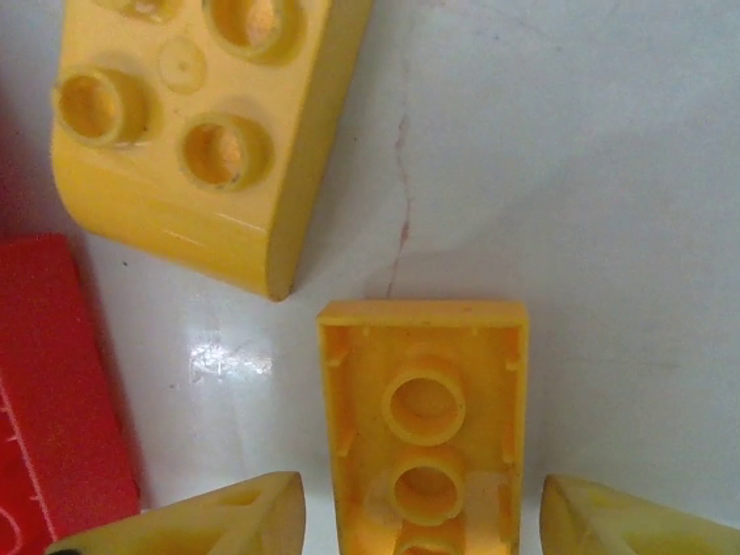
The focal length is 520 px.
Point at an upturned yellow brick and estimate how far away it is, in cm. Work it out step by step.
Position in the image: (423, 448)
Edges: (332, 465), (522, 465)
Span in pixels = 522 - 332 = 190 px
Actual span: about 3.1 cm
Depth = focal length * actual span / span in pixels = 520 * 3.1 / 190 = 8.5 cm
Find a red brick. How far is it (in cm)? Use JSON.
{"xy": [53, 381], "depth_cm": 8.4}
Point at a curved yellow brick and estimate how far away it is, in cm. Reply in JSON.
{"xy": [198, 118], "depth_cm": 6.1}
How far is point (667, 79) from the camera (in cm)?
7.4
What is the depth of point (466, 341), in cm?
8.1
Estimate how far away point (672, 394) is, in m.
0.09
